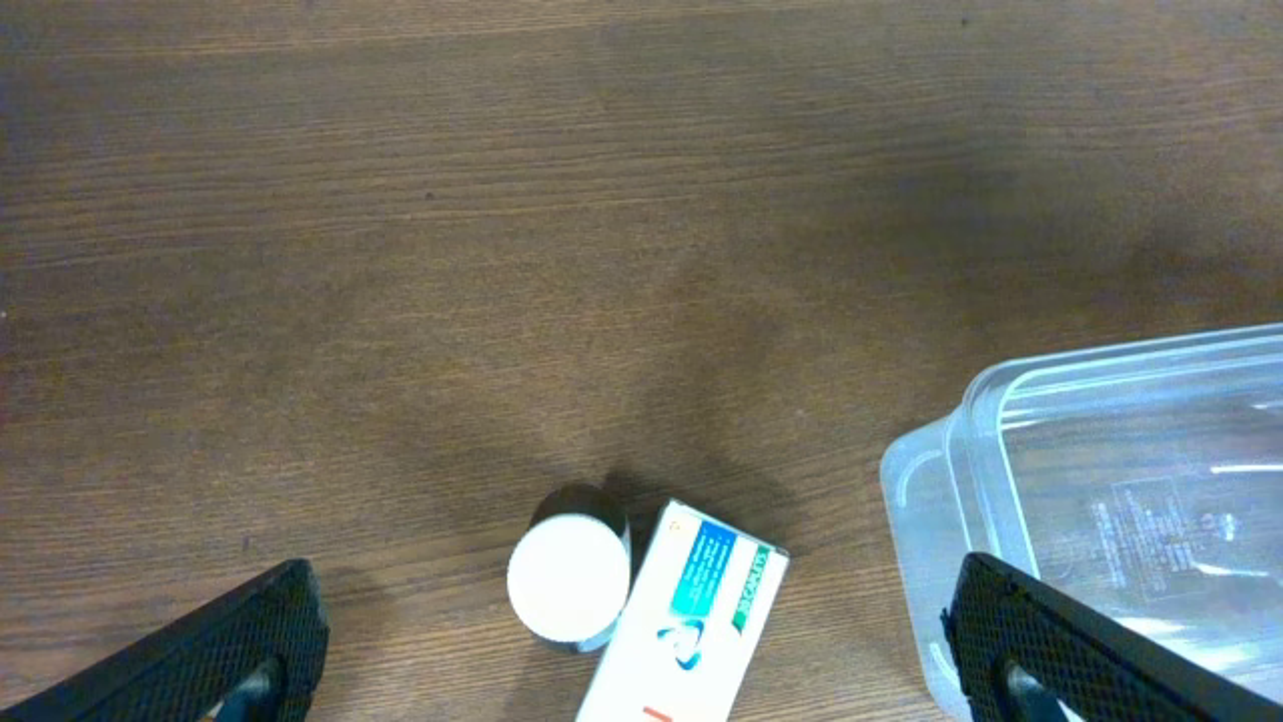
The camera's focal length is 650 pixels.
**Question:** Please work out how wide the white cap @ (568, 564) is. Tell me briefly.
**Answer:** Around 1.1 inches across.

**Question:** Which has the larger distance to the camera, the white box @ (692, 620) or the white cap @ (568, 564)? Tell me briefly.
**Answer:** Farther: the white box

